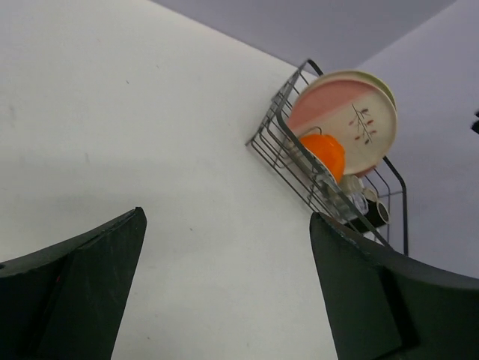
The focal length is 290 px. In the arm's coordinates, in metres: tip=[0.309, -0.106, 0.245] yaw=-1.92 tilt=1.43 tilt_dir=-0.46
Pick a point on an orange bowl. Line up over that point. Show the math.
Orange bowl: pixel (323, 146)
Going straight down, the gripper lands at: (90, 280)
Error right in the picture ≈ 0.301 m
Error up in the picture ≈ 0.257 m
Picture right, in the arm's axes = (cos(yaw), sin(yaw)) = (cos(-1.92), sin(-1.92)) = (-0.342, -0.940)
Picture up, in the arm's axes = (-sin(yaw), cos(yaw)) = (0.940, -0.342)
Move = error right · picture right + error up · picture up = 0.301 · (-0.342, -0.940) + 0.257 · (0.940, -0.342) = (0.139, -0.371) m
New position = tip + move = (0.309, -0.106) + (0.139, -0.371) = (0.448, -0.477) m
Distance to move = √(0.139² + (-0.371)²) = 0.396 m
Lined up already (within 0.02 m)? 0.396 ≥ 0.02, so no
